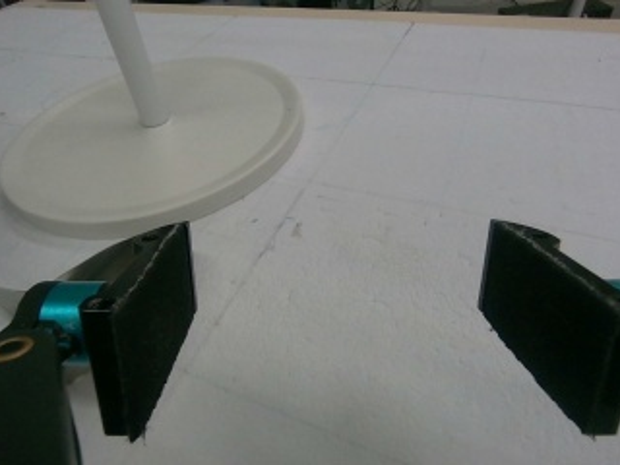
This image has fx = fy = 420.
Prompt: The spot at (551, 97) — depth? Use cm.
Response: 28.8 cm, roughly.

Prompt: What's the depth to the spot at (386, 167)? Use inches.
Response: About 9.8 in.

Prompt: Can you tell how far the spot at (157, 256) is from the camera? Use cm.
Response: Somewhere near 8.4 cm.

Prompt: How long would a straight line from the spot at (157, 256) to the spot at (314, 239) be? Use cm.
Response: Around 13.2 cm.

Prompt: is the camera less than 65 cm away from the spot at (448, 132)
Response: yes

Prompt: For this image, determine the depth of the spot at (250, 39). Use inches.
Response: About 16.3 in.

